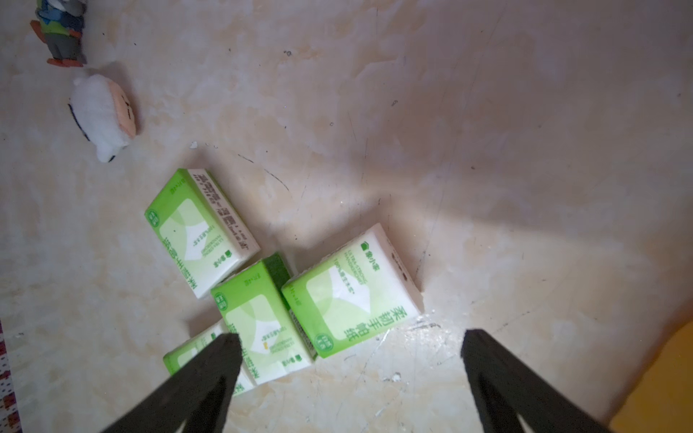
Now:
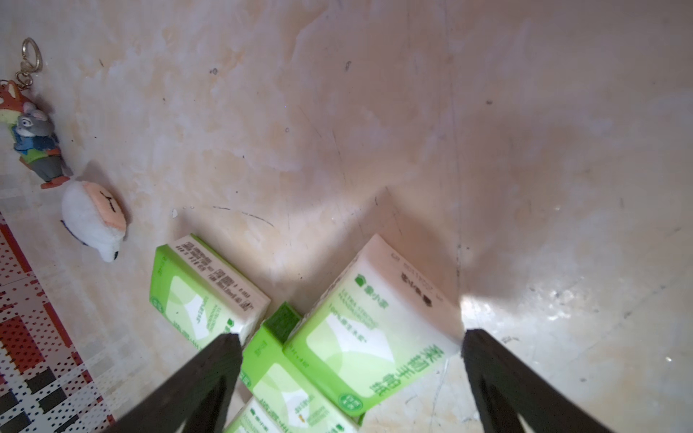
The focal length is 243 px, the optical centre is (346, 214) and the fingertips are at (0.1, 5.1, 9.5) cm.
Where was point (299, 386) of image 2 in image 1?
[275, 318]
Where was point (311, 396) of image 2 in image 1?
[283, 327]
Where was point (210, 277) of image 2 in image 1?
[218, 211]
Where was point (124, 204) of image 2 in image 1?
[138, 115]
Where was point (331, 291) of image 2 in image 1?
[338, 251]
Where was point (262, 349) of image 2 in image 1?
[253, 280]
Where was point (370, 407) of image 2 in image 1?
[335, 352]
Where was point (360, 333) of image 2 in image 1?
[351, 286]
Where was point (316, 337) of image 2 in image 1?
[316, 282]
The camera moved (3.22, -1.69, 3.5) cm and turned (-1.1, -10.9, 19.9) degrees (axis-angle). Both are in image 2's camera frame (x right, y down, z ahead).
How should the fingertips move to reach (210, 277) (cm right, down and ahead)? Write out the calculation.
Same point in image 1: (218, 211)
Lens distortion: small
With the camera's turn undone = (218, 211) rotated by (1.1, 10.9, -19.9) degrees = (277, 240)
Parallax in x = 277 - 210 = 67 px
Pixels from centre = 277 - 346 = -69 px
Depth = (focal length · move right - pixels from centre · move ahead) / parallax = (243 · 3.22 - (-69) · 3.5) / 67 = (782.46 - (-241.5)) / 67 = 1023.96 / 67 = 15.3 cm
Right of the camera ≈ -8.6 cm
Down from the camera ≈ 3.7 cm
Offset = (right, down, depth) - fingertips = (-8.6, 3.7, 15.3) - (0.1, 5.1, 9.5) = (-8.7, -1.4, 5.8) cm
Between the fingers? no
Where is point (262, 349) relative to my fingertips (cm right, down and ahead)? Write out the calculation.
Same point in image 1: (253, 280)
Lens distortion: small
With the camera's turn undone = (253, 280) rotated by (1.1, 10.9, -19.9) degrees = (328, 291)
Parallax in x = 328 - 262 = 66 px
Pixels from centre = 328 - 346 = -18 px
Depth = (focal length · move right - pixels from centre · move ahead) / parallax = (243 · 3.22 - (-18) · 3.5) / 66 = (782.46 - (-63)) / 66 = 845.46 / 66 = 12.8 cm
Right of the camera ≈ -4.4 cm
Down from the camera ≈ 6.7 cm
Offset = (right, down, depth) - fingertips = (-4.4, 6.7, 12.8) - (0.1, 5.1, 9.5) = (-4.5, 1.6, 3.3) cm
Between the fingers? no
